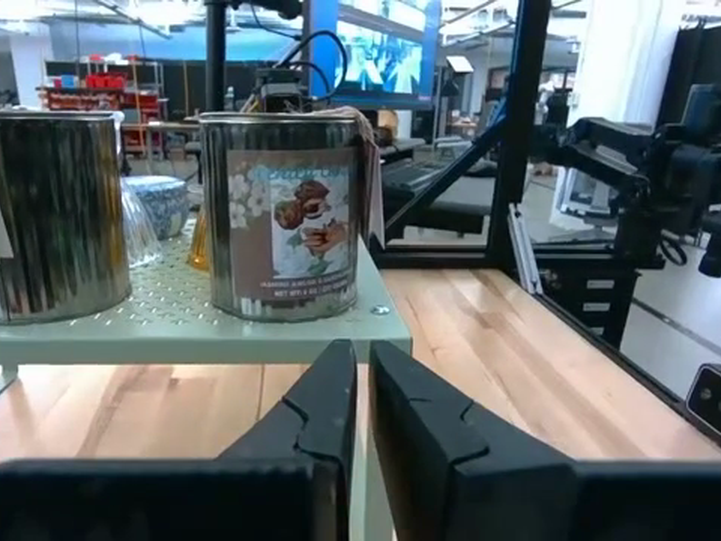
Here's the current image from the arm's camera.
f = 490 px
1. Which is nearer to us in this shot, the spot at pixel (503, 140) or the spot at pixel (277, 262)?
The spot at pixel (277, 262).
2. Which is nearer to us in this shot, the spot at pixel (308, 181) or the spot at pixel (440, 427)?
The spot at pixel (440, 427).
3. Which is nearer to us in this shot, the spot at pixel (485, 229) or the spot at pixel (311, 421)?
The spot at pixel (311, 421).
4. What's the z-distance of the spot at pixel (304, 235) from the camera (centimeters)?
21.9 centimeters.
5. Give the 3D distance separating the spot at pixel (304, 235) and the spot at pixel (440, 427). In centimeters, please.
16.0 centimeters.
